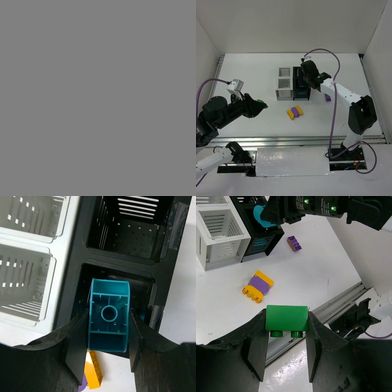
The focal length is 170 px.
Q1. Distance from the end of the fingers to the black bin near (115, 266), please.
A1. around 1.9 inches

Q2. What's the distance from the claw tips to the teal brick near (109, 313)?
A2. around 0.3 inches

